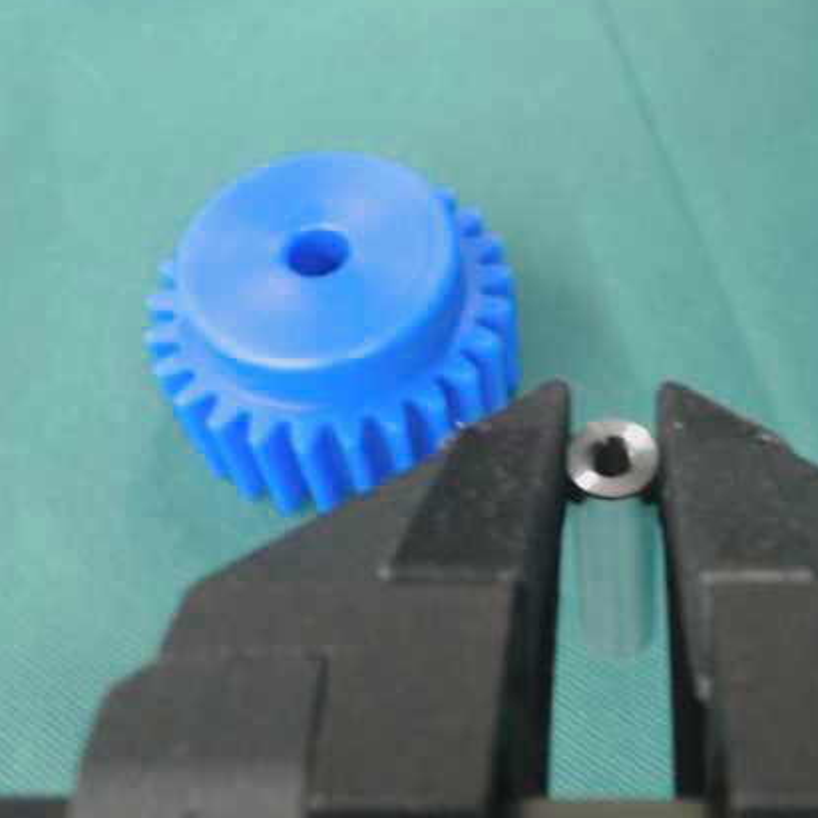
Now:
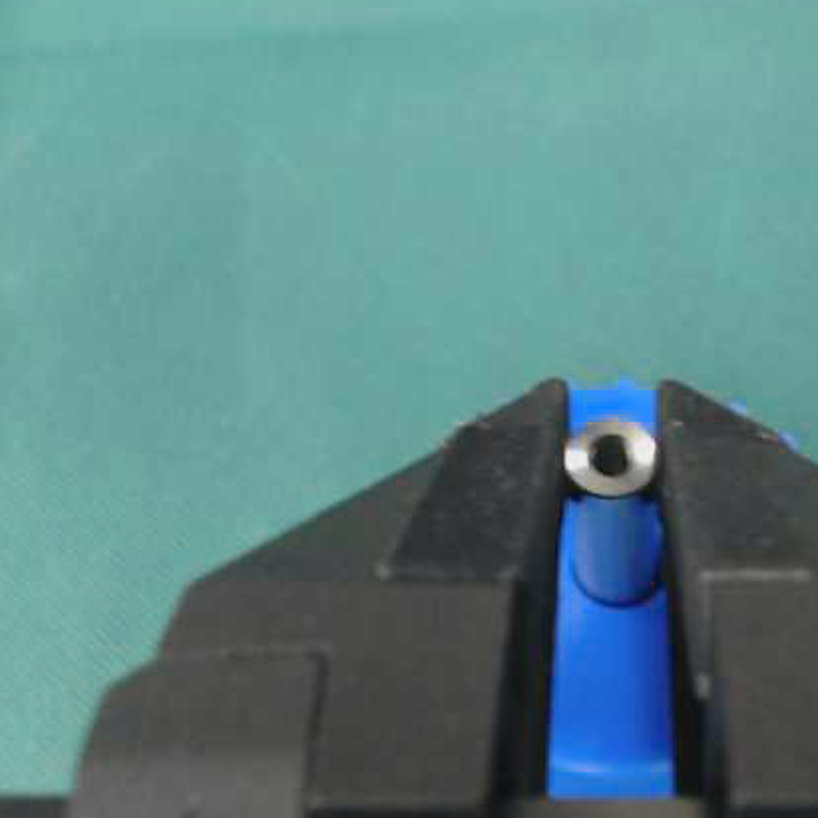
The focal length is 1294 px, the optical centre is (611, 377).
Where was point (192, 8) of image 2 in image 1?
out of view
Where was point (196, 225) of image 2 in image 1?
[25, 122]
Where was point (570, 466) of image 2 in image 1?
moved
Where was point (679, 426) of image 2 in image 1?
on the gripper
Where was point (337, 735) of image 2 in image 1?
on the gripper
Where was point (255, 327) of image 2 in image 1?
[75, 184]
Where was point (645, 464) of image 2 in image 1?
moved
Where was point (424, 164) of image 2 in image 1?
[201, 66]
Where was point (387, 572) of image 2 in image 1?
on the gripper
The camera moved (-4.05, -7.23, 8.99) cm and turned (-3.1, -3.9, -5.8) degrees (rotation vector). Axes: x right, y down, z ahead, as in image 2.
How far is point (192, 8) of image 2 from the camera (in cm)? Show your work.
Same point in image 1: out of view, so can't triangulate
Depth by eye ≈ 30.5 cm
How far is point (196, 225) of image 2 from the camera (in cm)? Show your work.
Same point in image 1: (25, 122)
Lens distortion: small
Corrected for the turn = (25, 122) rotated by (3.1, 3.9, 5.8) degrees = (153, 3)
Shift in y = 3 - 225 = -222 px
Pixels from centre = 3 - 377 = -374 px
Depth = (focal length * move down - pixels from centre * move ahead) / shift = (1294 * (-7.23) - (-374) * 8.99) / (-222) = (-9355.62 - (-3362.26)) / (-222) = -5993.36 / (-222) = 27.0 cm
